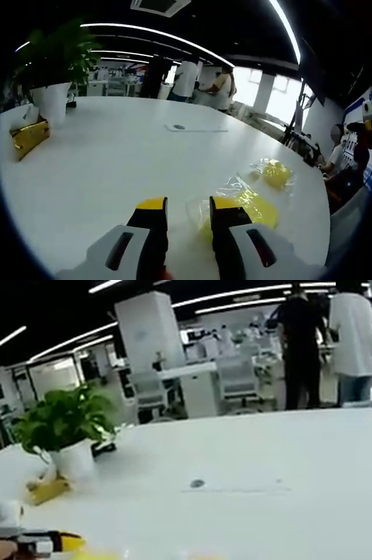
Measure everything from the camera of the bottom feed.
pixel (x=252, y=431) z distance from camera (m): 0.97
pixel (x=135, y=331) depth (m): 5.37
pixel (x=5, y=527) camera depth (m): 0.35
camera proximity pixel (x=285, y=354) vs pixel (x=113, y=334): pixel (x=285, y=354)
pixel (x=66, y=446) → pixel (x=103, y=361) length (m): 5.00
